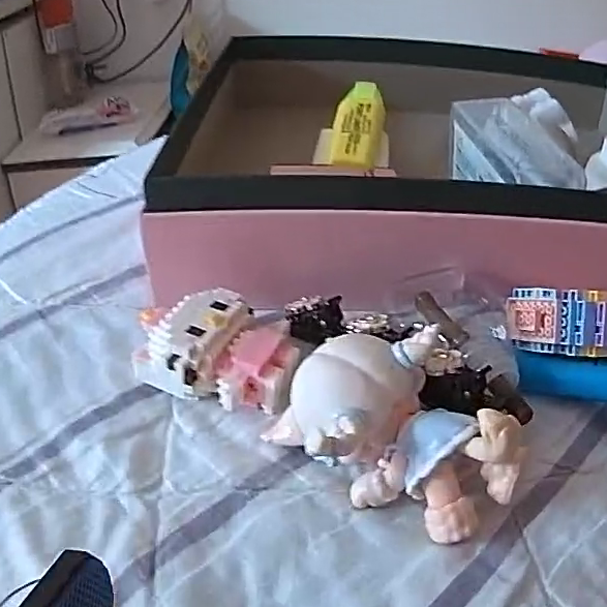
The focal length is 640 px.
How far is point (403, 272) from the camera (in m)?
0.25
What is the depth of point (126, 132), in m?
1.07
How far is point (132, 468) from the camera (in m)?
0.19
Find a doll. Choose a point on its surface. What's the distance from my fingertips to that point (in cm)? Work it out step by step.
Where the fingertips would meet: at (368, 538), depth ≈ 13.1 cm
Doll: at (352, 412), depth ≈ 18.2 cm
Forward = object depth - fingertip depth = 18.2 - 13.1 = 5.1 cm
Right of the fingertips ≈ -0.5 cm
Down from the fingertips ≈ -2.3 cm
Distance = √(forward² + right² + down²) = √(5.1² + (-0.5)² + (-2.3)²) = 5.6 cm
